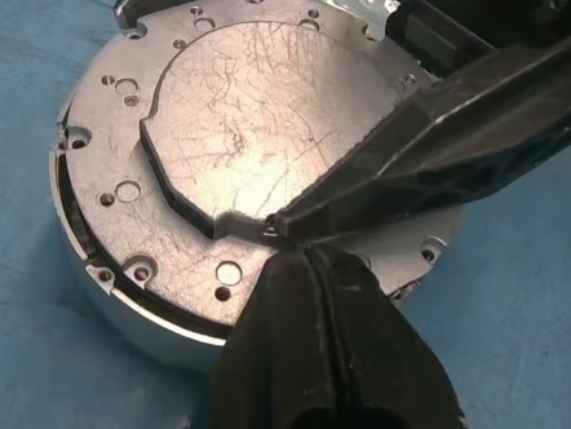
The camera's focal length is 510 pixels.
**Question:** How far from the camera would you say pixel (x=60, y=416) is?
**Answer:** approximately 10.9 centimeters

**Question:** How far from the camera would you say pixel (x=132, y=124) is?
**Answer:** approximately 10.8 centimeters

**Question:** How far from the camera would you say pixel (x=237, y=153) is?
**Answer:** approximately 10.5 centimeters

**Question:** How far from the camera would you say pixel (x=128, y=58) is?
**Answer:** approximately 11.6 centimeters

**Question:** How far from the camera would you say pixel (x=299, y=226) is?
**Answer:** approximately 9.1 centimeters

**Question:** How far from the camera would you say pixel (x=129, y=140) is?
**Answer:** approximately 10.6 centimeters

